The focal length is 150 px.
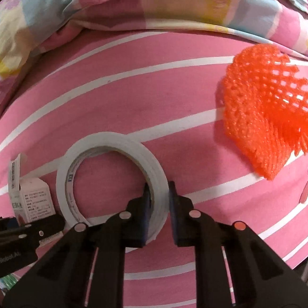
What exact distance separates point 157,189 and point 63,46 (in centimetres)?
23.4

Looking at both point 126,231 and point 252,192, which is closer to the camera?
point 126,231

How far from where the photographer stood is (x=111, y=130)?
12.1 cm

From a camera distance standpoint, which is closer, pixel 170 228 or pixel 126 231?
pixel 126 231

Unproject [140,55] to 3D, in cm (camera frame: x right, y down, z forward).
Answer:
(-1.5, -10.4, 12.9)

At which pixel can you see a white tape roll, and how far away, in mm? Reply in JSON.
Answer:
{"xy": [110, 140], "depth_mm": 108}

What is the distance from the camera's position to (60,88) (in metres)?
0.130

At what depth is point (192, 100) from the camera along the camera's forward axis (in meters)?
0.119

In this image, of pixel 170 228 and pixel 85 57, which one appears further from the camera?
pixel 85 57

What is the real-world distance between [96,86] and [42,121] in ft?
0.247

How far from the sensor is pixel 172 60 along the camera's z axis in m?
0.126

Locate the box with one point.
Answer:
(35, 197)

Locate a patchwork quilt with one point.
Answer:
(134,14)

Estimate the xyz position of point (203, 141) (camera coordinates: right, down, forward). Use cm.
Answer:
(4.0, -1.0, 11.5)

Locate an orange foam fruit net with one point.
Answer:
(264, 110)

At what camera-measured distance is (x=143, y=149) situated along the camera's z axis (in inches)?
4.23

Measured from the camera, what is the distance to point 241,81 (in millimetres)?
100

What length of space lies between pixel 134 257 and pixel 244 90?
0.177 metres

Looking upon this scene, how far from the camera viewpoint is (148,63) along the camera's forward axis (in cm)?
12.7

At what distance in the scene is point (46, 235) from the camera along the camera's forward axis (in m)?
0.086

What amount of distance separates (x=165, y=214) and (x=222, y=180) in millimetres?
54
